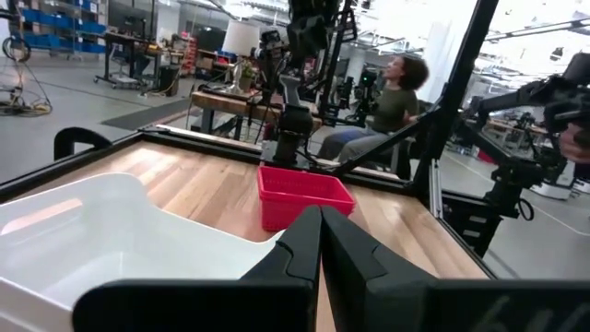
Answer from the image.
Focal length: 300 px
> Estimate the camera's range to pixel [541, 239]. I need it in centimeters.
298.3
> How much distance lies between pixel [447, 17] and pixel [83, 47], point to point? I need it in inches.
238.3
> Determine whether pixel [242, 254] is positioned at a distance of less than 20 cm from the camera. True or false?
False
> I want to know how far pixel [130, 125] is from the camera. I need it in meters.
3.467
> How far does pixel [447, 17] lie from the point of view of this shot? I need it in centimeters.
413.5
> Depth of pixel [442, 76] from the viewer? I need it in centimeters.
422.6
